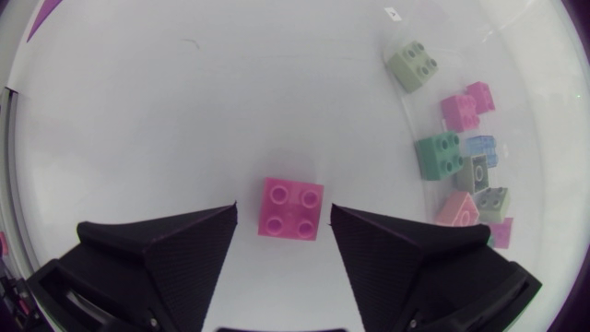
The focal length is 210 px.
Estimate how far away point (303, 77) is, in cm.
13.5
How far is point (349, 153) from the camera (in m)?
0.13
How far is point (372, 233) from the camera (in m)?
0.07
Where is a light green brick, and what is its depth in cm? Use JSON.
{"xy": [412, 65], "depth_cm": 12.8}
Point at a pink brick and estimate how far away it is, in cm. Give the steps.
Location: (291, 198)
Edge pixels: (262, 206), (319, 214)
Size in pixels = √((319 − 262)² + (214 − 206)²) = 58 px
Physical size ≈ 3.1 cm
Distance from the camera = focal length × physical size ÷ size in pixels = 210 × 3.1 ÷ 58 = 11.2 cm
